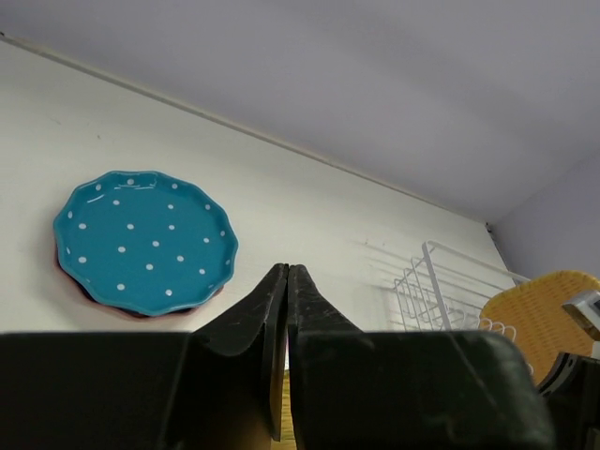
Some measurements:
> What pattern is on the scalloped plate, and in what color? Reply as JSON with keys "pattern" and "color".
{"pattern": "dots", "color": "white"}
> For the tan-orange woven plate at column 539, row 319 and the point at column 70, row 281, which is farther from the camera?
The tan-orange woven plate
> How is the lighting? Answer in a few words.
Rather dim, but objects are visible
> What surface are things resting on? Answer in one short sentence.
They are on a plain, whitish flat surface beside a wall.
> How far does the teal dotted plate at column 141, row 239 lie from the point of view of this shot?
41.4 centimetres
